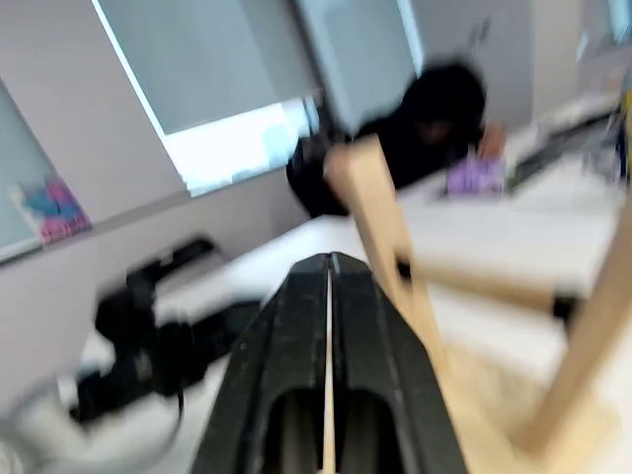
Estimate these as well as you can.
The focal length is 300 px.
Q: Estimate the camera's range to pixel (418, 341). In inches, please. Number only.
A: 2.5
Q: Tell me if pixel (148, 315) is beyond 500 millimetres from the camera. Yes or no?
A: No.
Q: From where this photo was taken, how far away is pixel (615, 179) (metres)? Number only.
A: 0.556
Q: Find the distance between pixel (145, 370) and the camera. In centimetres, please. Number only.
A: 21.4
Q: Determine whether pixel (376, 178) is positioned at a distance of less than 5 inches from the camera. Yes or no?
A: No.
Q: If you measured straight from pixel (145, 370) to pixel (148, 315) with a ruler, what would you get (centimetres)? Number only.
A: 3.9
